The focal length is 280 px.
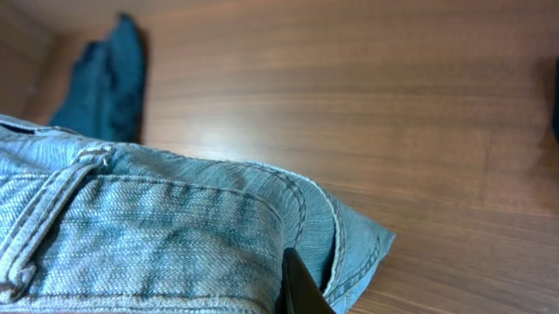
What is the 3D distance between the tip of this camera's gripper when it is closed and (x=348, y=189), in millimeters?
315

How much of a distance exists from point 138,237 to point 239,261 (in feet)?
0.112

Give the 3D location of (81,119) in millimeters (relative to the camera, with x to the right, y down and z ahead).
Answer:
(-430, -82, 618)

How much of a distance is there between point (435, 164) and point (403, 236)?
101 mm

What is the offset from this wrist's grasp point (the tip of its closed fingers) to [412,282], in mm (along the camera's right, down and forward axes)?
(161, 114, 237)

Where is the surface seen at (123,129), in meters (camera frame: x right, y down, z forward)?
(-0.303, -0.053, 0.558)

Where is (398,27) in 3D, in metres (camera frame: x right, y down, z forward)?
(0.190, -0.201, 0.438)

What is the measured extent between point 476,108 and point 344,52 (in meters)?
0.207

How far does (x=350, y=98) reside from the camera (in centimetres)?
43.4

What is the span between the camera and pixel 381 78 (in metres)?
0.424

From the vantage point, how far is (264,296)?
0.220 ft

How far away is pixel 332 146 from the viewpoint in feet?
1.383

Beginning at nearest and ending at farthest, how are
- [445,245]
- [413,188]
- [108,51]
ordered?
1. [445,245]
2. [413,188]
3. [108,51]

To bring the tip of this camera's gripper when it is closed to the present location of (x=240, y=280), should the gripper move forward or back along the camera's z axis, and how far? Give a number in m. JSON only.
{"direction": "back", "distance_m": 0.024}

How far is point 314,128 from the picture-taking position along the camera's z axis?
441 millimetres

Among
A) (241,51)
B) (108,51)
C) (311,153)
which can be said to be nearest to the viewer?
(311,153)

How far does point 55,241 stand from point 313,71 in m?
0.441

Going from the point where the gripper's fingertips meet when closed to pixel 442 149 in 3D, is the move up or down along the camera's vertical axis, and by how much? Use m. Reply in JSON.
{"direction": "up", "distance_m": 0.043}

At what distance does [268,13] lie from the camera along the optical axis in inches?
21.84

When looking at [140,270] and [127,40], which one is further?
[127,40]

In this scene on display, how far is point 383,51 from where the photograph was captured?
436mm

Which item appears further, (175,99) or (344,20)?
(175,99)

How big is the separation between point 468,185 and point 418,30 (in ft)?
0.792

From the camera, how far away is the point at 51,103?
2.532ft

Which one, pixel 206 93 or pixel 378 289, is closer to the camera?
pixel 378 289

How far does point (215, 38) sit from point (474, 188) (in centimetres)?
53.0

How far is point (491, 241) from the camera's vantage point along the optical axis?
0.315 meters
